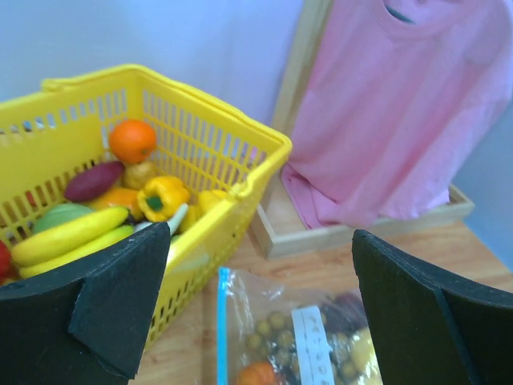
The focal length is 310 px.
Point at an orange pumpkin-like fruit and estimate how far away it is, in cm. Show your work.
Pixel: (259, 373)
Edge pixels: (239, 373), (275, 373)
Apparent size = 275 - 239 = 36 px
Real size: about 4.6 cm
Depth = focal length * real size / apparent size = 310 * 4.6 / 36 = 39.6 cm
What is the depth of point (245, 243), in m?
0.601
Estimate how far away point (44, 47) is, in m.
0.532
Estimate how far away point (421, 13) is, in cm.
44.2
